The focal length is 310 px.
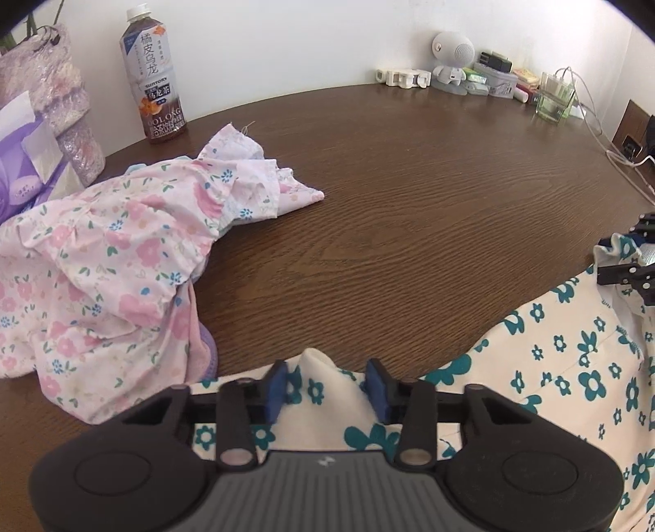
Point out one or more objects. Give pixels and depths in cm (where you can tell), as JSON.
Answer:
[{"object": "tissue pack", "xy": [25, 172]}, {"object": "pink garment", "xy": [123, 254], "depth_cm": 14.8}, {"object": "cream dress", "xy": [553, 368], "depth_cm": 16.7}, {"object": "tea bottle", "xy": [154, 74], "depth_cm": 26.0}, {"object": "table", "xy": [409, 213], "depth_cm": 25.5}]

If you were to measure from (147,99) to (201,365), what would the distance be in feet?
1.172

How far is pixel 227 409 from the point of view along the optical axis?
0.079 m

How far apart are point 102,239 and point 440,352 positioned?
0.221 m

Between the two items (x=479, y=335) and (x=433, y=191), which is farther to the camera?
(x=433, y=191)

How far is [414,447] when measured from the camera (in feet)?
0.208

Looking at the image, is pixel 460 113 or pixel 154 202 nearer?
pixel 154 202

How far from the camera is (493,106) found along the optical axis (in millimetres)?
454

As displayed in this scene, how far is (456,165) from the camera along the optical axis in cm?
30.6

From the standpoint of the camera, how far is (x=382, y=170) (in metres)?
0.290

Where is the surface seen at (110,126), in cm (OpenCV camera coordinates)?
(-32.1, -25.1, 31.2)

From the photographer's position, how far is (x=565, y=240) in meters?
0.247

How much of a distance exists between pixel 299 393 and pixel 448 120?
1.444ft

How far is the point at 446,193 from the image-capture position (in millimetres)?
274

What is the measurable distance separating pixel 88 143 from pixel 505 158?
0.565m

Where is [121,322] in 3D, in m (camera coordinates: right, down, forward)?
(-0.127, 0.017, 0.157)

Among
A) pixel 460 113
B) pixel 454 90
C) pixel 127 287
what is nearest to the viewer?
pixel 127 287

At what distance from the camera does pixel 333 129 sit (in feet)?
1.121
